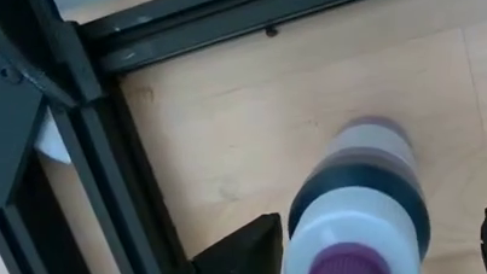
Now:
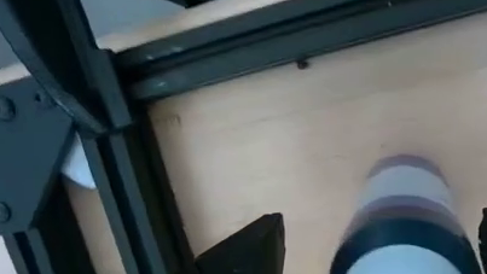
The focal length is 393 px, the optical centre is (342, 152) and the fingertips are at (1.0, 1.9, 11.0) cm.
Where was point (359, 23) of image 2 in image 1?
out of view
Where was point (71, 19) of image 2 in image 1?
out of view
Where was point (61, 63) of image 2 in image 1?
[25, 36]
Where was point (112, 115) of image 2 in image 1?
[83, 88]
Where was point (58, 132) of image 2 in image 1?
[29, 107]
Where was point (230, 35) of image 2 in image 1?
[195, 4]
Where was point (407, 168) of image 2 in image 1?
[370, 126]
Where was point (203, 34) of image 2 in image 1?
[169, 4]
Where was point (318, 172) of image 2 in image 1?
[291, 138]
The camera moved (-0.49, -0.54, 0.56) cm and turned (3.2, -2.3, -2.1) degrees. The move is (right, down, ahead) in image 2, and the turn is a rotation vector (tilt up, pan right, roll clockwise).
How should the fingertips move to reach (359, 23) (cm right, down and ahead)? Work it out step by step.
In image 1: out of view, so can't triangulate
Estimated depth ≈ 13.6 cm
Right of the camera = (x − centre x) × depth ÷ focal length = (359 − 342) × 13.6 ÷ 393 = 0.6 cm
Down from the camera = (y − centre y) × depth ÷ focal length = (23 − 152) × 13.6 ÷ 393 = -4.5 cm
Offset = (right, down, depth) − fingertips = (0.6, -4.5, 13.6) − (1.0, 1.9, 11.0) = (-0.4, -6.4, 2.6) cm
Is that point where the fingertips would close? no
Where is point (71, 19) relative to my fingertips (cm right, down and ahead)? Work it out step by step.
In image 1: out of view, so can't triangulate
Estimated depth ≈ 13.3 cm
Right of the camera ≈ -9.3 cm
Down from the camera ≈ -4.6 cm
Offset = (right, down, depth) − fingertips = (-9.3, -4.6, 13.3) − (1.0, 1.9, 11.0) = (-10.3, -6.5, 2.3) cm
Is that point where the fingertips would close? no
